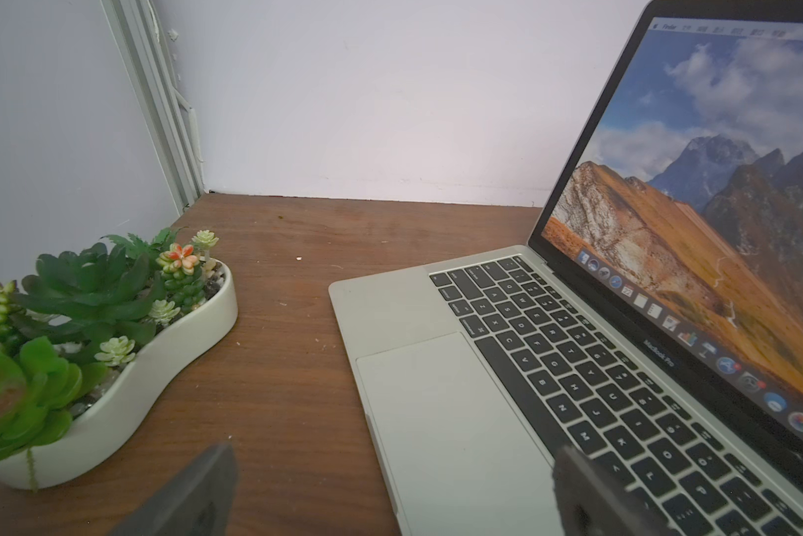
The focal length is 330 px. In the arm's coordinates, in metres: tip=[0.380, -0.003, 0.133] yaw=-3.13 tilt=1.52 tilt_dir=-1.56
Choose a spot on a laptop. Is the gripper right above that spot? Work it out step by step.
Laptop: pixel (659, 339)
Going straight down, the gripper lands: below the picture
Gap right in the picture ≈ 0.213 m
Gap up in the picture ≈ 0.138 m
Picture right, in the arm's axes = (cos(yaw), sin(yaw)) = (cos(-3.13), sin(-3.13)) = (-1.000, -0.012)
Picture up, in the arm's axes = (-sin(yaw), cos(yaw)) = (0.012, -1.000)
Move = gap right · picture right + gap up · picture up = 0.213 · (-1.000, -0.012) + 0.138 · (0.012, -1.000) = (-0.211, -0.141) m
Target = tip + move = (0.380, -0.003) + (-0.211, -0.141) = (0.169, -0.144) m
Length of the move = √((-0.211)² + (-0.141)²) = 0.254 m
Lined up (within 0.02 m)? 0.254 ≥ 0.02, so no
